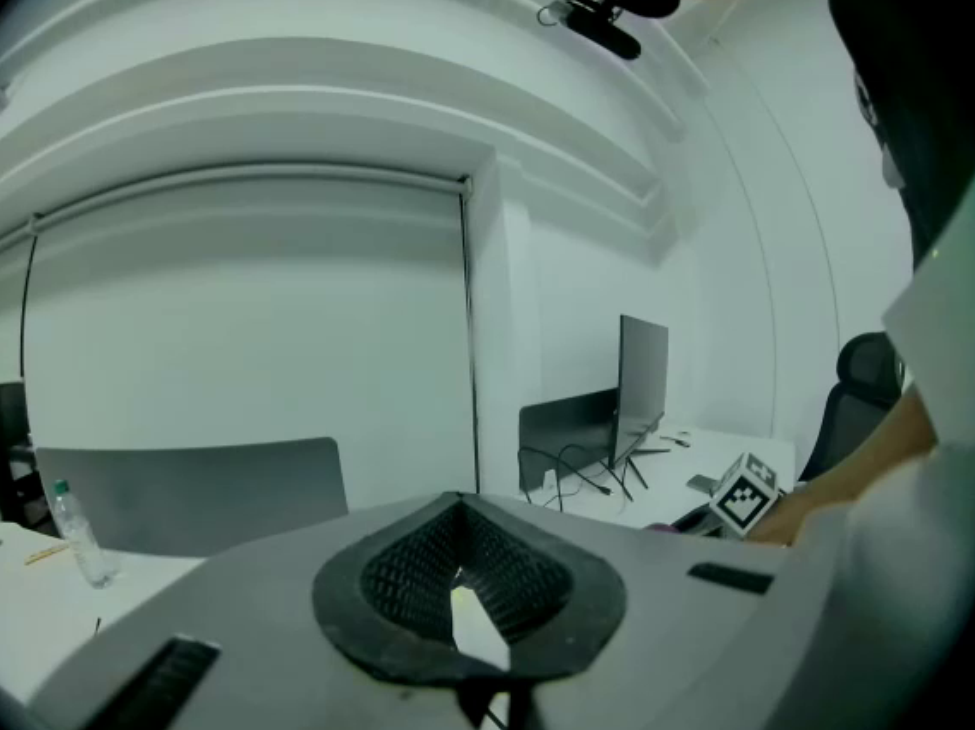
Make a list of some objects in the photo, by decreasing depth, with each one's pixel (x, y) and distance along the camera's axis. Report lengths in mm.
1. grey desk divider panel: [585, 420], 739 mm
2. black computer monitor: [643, 359], 636 mm

